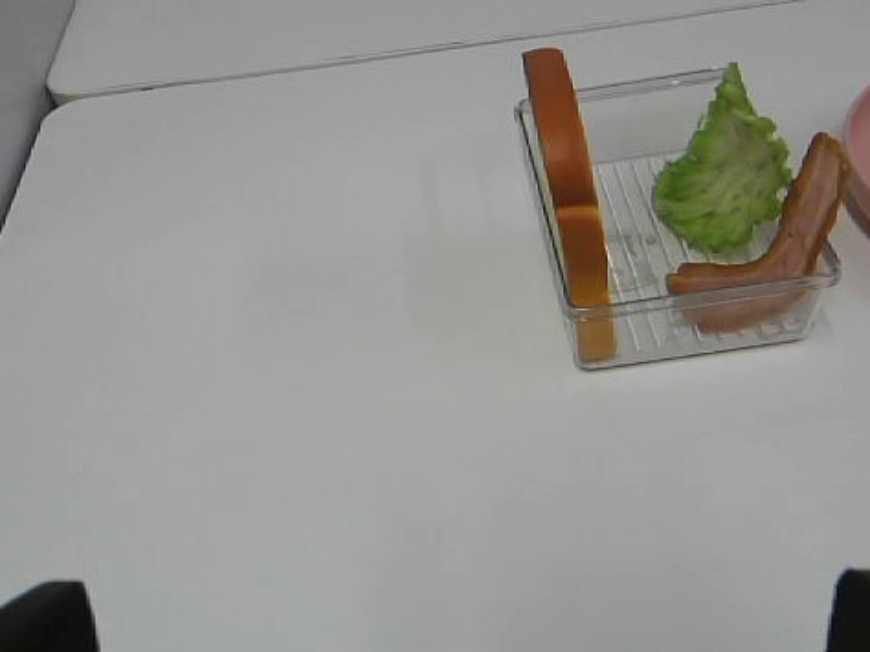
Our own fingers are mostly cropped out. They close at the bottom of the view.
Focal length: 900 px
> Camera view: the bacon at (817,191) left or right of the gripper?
Right.
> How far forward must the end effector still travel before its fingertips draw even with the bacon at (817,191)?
About 35.7 centimeters.
